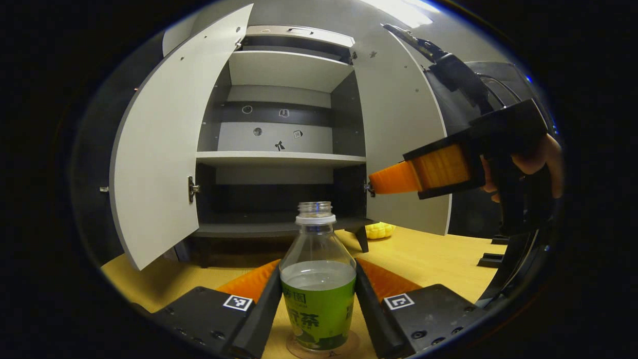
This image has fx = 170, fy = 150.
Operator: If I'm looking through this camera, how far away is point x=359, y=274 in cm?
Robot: About 10.8 centimeters.
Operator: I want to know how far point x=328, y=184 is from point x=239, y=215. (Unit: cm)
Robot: About 38.4 centimeters.
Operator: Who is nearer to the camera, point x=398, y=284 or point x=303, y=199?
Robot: Point x=398, y=284.
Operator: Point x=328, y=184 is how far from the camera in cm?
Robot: About 69.6 centimeters.
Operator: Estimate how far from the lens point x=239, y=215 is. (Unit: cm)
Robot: About 51.8 centimeters.
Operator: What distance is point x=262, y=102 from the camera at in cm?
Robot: About 63.4 centimeters.
